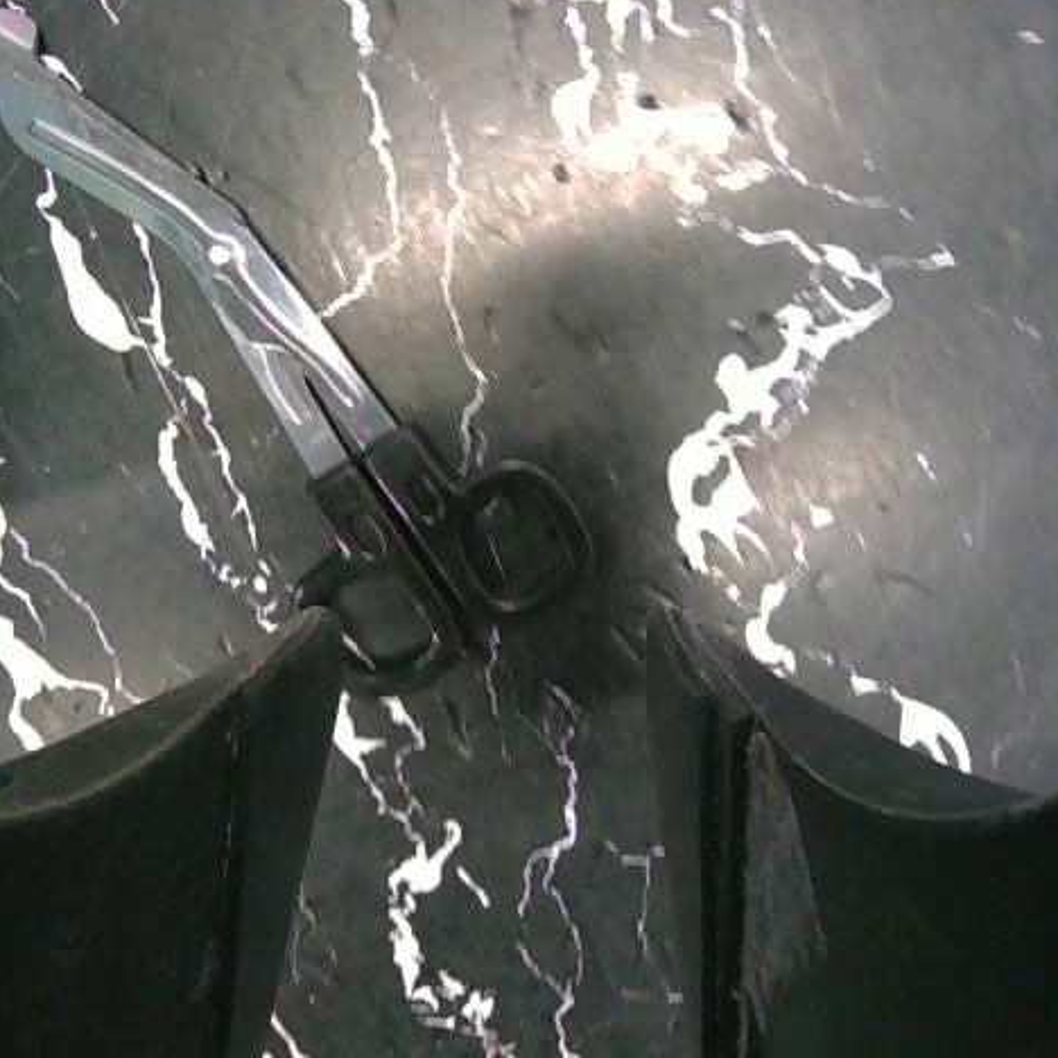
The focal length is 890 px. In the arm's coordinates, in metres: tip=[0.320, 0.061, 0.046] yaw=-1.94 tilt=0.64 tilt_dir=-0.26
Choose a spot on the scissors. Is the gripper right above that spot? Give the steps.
Scissors: at (405, 516)
Going straight down, the gripper lands at: (507, 568)
Error right in the picture ~ -0.020 m
Error up in the picture ~ 0.010 m
Picture right, in the arm's axes = (cos(yaw), sin(yaw)) = (cos(-1.94), sin(-1.94)) = (-0.361, -0.933)
Picture up, in the arm's axes = (-sin(yaw), cos(yaw)) = (0.933, -0.361)
Move = error right * picture right + error up * picture up = -0.020 * (-0.361, -0.933) + 0.010 * (0.933, -0.361) = (0.017, 0.015) m
Goal = tip + move = (0.320, 0.061) + (0.017, 0.015) = (0.337, 0.076) m
Distance to move = sqrt(0.017**2 + 0.015**2) = 0.023 m
Lined up (within 0.02 m)? 0.023 >= 0.02, so no
